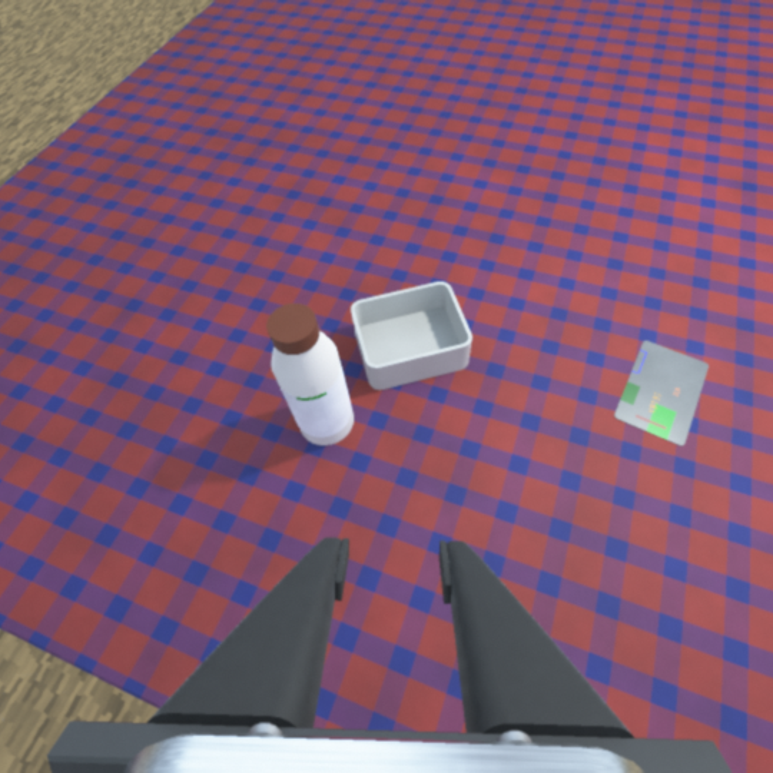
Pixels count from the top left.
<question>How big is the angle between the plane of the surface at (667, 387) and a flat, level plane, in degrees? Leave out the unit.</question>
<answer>0</answer>
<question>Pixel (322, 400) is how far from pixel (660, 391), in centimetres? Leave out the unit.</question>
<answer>27.5</answer>
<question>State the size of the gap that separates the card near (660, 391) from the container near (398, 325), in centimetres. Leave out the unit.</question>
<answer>12.4</answer>
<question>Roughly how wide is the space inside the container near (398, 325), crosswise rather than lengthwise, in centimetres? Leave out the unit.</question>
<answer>6.7</answer>
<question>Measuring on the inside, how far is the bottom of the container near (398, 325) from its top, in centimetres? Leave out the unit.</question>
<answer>3.2</answer>
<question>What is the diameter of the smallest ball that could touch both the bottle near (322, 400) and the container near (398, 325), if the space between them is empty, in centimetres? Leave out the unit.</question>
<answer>2.6</answer>
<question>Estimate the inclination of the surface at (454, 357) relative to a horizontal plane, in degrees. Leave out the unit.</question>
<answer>89</answer>
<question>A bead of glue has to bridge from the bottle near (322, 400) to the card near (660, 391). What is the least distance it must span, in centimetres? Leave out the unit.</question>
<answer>21.0</answer>
